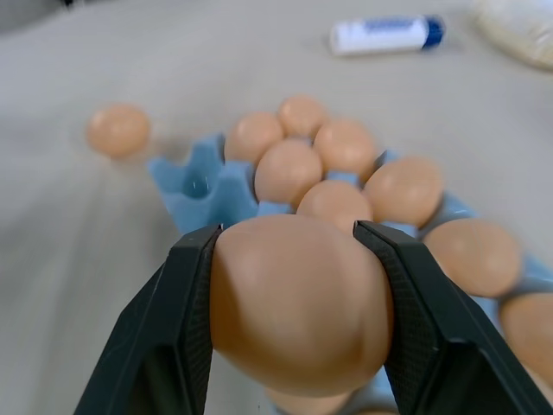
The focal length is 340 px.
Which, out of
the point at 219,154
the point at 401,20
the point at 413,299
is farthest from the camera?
the point at 401,20

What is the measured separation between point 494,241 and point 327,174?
9.7 cm

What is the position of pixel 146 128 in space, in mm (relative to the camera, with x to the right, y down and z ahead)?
(-106, -66, 288)

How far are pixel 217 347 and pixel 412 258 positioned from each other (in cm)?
5.0

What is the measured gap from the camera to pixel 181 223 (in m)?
0.202

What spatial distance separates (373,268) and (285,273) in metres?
0.021

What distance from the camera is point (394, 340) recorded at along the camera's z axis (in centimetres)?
7.5

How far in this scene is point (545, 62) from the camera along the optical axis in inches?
14.30

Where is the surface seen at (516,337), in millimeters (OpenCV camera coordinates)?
(101, 54, 139)

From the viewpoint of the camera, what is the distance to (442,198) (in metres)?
0.197

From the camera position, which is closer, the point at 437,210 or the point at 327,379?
the point at 327,379

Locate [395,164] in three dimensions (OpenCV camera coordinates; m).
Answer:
(0.074, -0.025, 0.203)

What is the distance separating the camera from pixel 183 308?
0.064m

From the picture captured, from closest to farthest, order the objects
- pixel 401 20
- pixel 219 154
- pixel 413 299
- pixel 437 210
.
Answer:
pixel 413 299 < pixel 437 210 < pixel 219 154 < pixel 401 20

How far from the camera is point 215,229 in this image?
3.82 inches

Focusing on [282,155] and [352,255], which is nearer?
[352,255]

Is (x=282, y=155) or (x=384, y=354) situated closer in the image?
(x=384, y=354)

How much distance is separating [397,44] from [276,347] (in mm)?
442

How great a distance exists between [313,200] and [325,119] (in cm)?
9.7

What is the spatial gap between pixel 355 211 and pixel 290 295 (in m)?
0.117

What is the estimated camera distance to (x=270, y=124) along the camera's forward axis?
0.245 meters

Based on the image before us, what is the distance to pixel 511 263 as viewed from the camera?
0.509 feet

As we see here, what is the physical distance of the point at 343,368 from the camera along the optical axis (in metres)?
0.071
